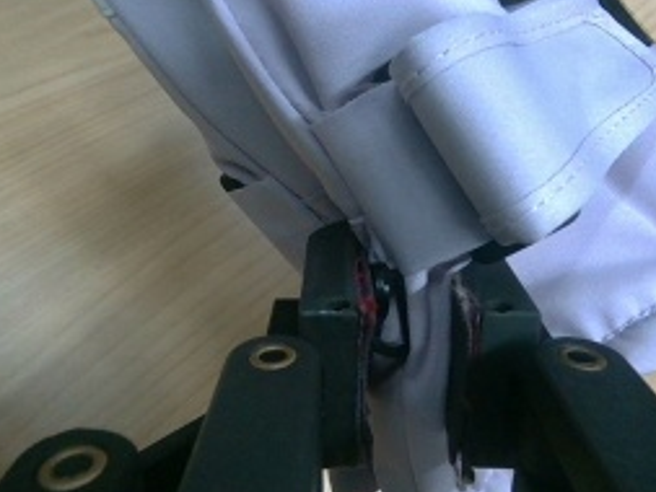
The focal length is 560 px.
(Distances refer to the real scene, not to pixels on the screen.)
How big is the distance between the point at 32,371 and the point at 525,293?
0.168 m

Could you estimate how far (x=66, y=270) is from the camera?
202mm

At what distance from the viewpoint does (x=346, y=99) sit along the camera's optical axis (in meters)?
0.089

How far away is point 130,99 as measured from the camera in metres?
0.236

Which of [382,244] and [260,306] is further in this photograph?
[260,306]

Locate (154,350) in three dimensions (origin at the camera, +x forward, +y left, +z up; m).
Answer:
(0.199, 0.061, -0.037)

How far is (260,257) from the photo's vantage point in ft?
0.730

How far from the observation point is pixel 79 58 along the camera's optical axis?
23.7 cm

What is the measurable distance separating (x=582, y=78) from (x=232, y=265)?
0.499 feet

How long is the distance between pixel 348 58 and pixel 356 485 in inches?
2.76

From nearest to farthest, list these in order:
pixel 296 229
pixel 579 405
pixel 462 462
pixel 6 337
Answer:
pixel 579 405, pixel 462 462, pixel 296 229, pixel 6 337

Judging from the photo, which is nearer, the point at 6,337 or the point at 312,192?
the point at 312,192

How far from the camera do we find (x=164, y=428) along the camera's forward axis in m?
0.190

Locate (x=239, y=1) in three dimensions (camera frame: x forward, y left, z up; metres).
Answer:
(0.088, 0.014, 0.038)

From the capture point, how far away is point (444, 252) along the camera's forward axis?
0.087 meters

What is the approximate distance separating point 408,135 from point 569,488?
5.2 centimetres

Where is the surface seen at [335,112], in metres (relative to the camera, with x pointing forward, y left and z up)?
(0.086, -0.001, 0.020)

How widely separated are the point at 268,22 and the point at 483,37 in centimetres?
3.3

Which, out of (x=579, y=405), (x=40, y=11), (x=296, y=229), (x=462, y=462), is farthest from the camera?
(x=40, y=11)

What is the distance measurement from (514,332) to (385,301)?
0.023m

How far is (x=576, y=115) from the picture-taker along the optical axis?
0.090 metres

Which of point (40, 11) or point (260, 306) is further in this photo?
point (40, 11)

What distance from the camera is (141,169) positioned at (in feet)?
0.736
